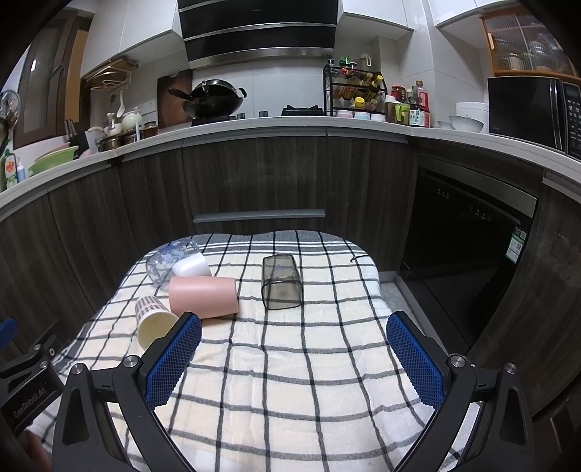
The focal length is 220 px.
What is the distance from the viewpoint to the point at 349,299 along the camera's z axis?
1.227 feet

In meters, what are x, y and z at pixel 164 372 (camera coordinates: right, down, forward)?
(-0.049, 0.047, 0.065)

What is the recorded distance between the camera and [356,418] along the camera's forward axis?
190 mm

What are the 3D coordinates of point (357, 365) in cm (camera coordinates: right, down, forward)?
(8.3, 15.1, 25.8)

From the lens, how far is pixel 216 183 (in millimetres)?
853

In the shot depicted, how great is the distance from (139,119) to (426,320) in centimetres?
194.5

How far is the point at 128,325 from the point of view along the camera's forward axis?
11.74 inches

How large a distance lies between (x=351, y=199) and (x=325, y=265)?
0.532m

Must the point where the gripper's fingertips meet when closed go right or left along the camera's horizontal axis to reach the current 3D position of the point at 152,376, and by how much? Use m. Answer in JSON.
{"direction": "left", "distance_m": 0.051}

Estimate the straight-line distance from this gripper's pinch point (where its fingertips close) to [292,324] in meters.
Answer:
0.216

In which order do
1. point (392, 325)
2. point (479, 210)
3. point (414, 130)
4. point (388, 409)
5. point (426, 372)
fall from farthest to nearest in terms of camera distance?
point (414, 130) > point (479, 210) > point (388, 409) > point (392, 325) > point (426, 372)

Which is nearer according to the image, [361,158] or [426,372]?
[426,372]

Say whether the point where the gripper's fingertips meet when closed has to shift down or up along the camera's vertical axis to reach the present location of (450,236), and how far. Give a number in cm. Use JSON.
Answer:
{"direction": "up", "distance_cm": 8.4}

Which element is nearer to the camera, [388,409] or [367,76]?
[388,409]

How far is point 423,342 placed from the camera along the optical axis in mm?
76

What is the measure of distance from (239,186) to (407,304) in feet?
3.121

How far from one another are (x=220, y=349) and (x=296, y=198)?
720mm

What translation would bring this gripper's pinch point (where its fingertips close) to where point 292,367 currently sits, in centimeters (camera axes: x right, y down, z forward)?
(-0.3, 11.5, 13.0)

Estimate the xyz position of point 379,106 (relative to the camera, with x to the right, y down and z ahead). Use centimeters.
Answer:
(48.0, -80.3, 99.7)

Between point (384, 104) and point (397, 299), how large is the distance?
106.4cm

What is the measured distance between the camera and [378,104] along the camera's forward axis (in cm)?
99.3

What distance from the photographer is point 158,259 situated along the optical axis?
37.9cm

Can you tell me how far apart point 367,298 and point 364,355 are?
12.6cm

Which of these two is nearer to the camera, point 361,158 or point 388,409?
point 388,409

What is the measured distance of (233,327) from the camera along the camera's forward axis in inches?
12.69

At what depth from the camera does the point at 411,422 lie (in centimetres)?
17.0

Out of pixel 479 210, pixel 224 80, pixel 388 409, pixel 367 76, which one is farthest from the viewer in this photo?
pixel 224 80
